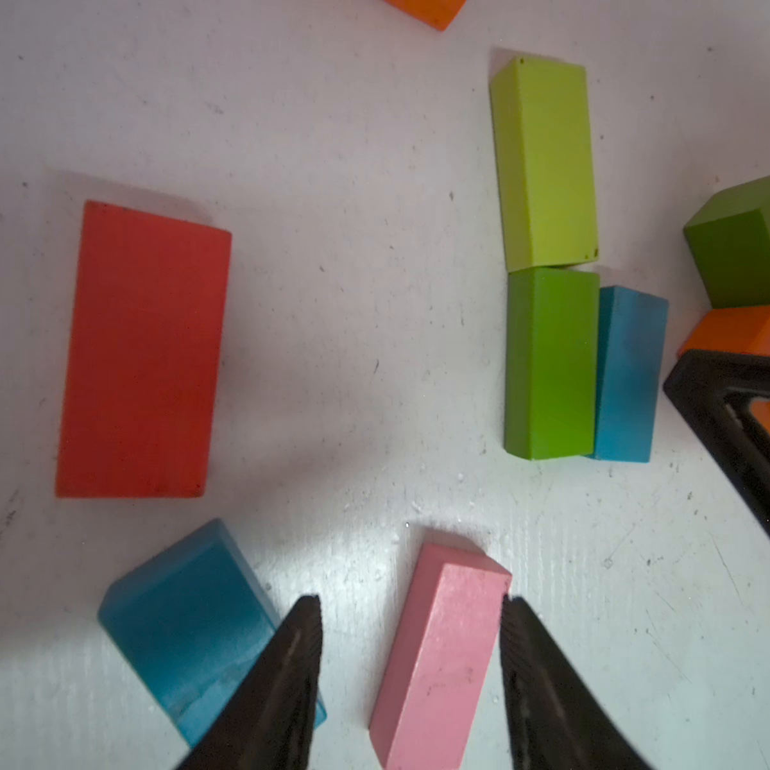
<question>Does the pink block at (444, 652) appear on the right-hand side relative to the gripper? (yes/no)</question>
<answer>Yes</answer>
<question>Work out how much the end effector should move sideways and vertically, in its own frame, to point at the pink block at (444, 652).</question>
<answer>0.5 in right, 1.7 in down</answer>
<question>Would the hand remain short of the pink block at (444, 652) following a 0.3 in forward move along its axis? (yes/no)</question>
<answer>Yes</answer>
